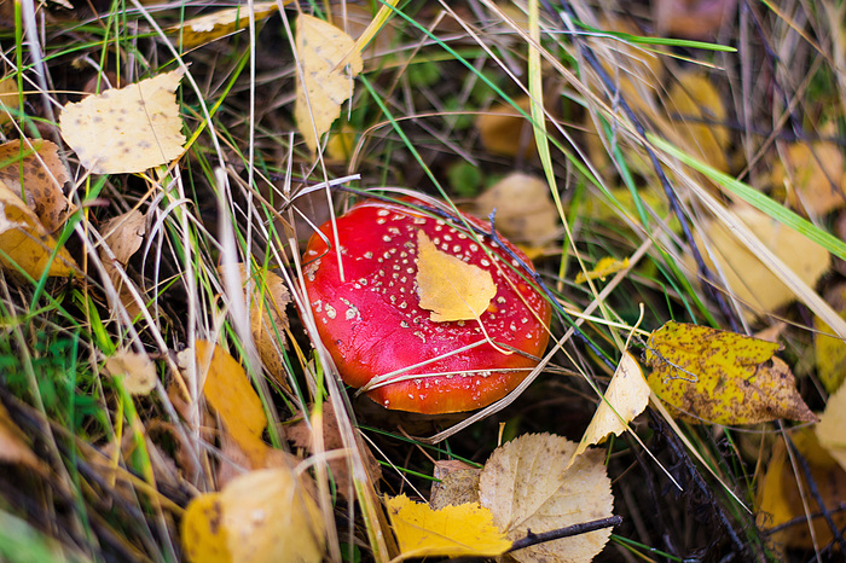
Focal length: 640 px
**How wide is the yellow birch leaf at (722, 376), so I know how far to open the claw in mm? No need to be exact.**
Approx. 34 mm.

**Would a 40 mm slot accommodate the fly agaric mushroom at (407, 329) widthwise?**
No.

**Report the longest visible dimension of the yellow birch leaf at (722, 376). (in mm) No need to be exact.**
Approx. 65 mm.

**From this vantage point, how far off is the yellow birch leaf at (722, 376) in mm? No need to be exact.**
Approx. 232 mm.

